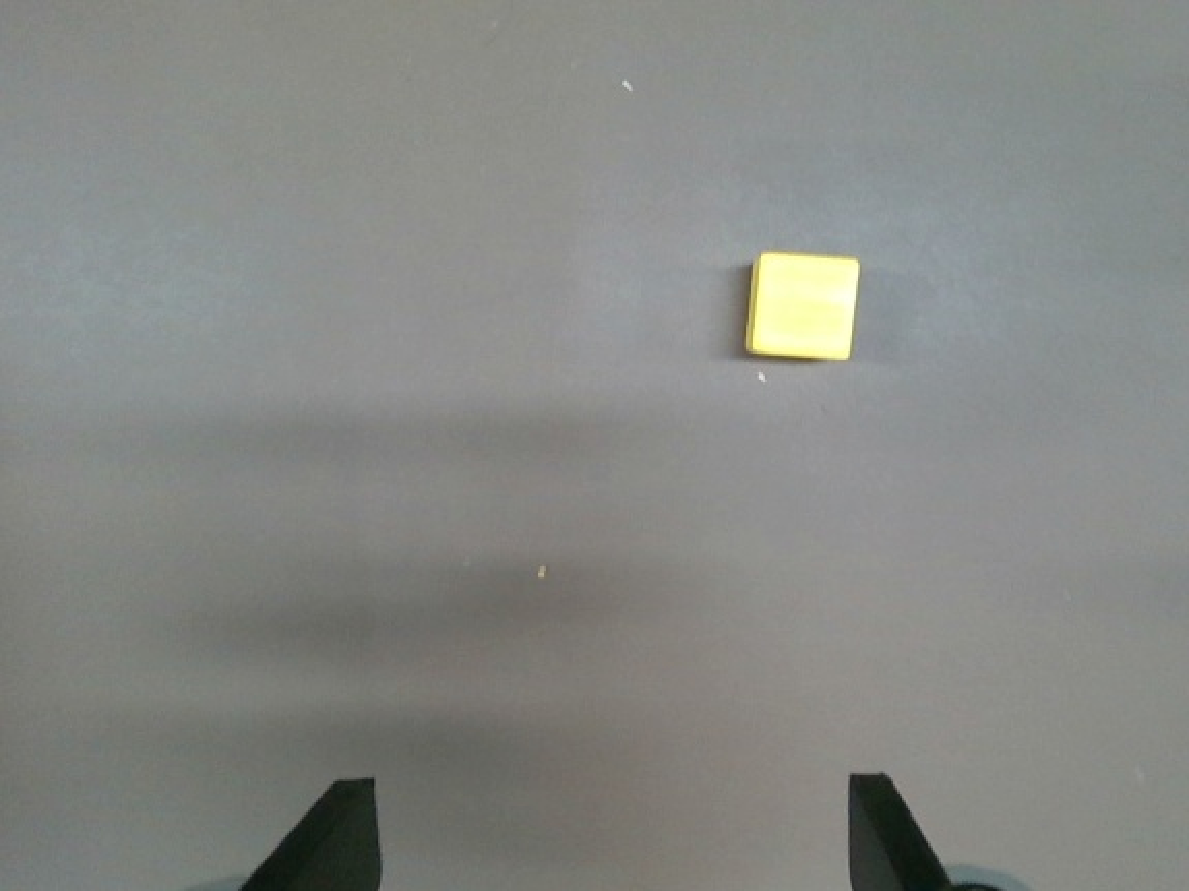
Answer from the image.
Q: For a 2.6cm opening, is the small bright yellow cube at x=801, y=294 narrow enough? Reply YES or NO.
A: NO
